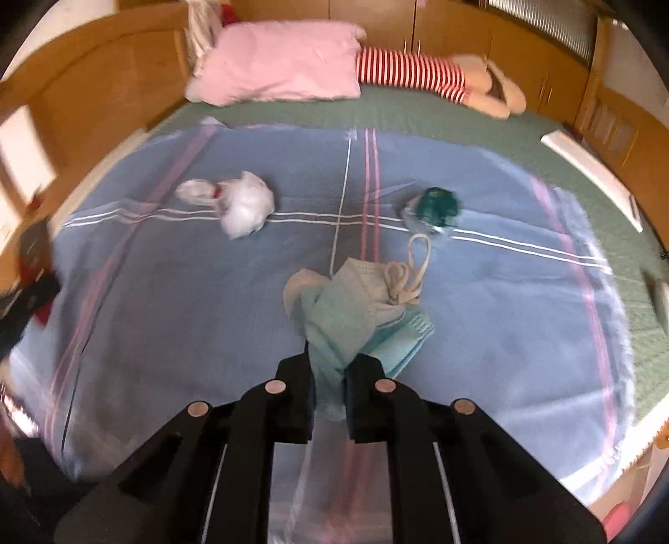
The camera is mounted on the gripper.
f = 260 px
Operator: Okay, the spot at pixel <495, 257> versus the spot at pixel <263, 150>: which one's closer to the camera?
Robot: The spot at pixel <495, 257>.
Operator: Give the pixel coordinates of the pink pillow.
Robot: <284, 66>
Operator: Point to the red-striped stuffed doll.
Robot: <418, 75>
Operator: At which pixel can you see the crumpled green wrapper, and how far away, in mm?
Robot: <435, 207>, 238 mm
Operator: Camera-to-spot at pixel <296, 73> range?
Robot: 562 mm.
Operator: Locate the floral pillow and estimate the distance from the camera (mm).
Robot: Not visible.
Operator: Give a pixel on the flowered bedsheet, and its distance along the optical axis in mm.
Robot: No flowered bedsheet in this image.
